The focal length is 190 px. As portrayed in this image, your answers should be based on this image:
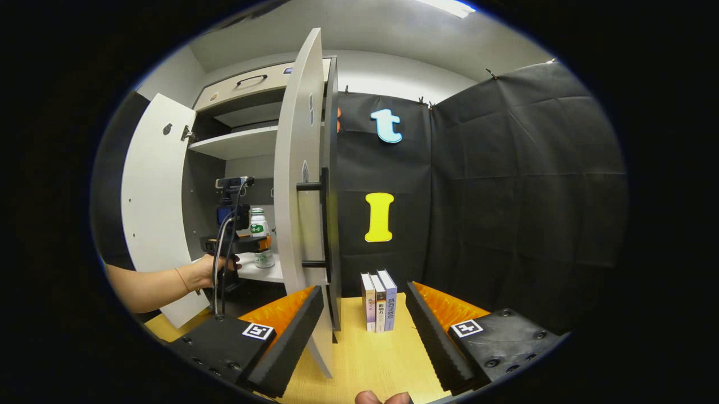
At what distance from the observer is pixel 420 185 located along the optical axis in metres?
1.102

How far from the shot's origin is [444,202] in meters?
1.010

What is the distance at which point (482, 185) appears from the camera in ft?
2.491

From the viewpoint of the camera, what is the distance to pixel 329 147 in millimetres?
399

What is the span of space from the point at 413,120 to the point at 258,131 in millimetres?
1047

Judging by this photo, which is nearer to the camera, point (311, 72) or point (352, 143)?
point (311, 72)

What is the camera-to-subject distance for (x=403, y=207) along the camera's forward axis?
108.7 cm

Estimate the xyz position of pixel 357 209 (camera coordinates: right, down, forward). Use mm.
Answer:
(-11, 52, 1041)

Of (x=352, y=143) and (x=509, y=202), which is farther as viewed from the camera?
(x=352, y=143)

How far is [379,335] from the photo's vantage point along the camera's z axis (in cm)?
49.8

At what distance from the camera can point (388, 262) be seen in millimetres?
1081

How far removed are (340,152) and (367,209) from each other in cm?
41.4

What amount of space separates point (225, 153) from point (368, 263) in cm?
101.3

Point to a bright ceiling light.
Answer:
(444, 5)

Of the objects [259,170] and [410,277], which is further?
[410,277]

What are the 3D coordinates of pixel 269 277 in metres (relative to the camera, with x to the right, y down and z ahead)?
(-0.256, 0.239, 0.426)

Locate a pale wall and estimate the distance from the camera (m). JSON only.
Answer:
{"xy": [393, 74], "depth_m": 1.246}

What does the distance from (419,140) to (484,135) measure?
1.516 ft

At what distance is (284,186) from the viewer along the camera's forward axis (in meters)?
0.157
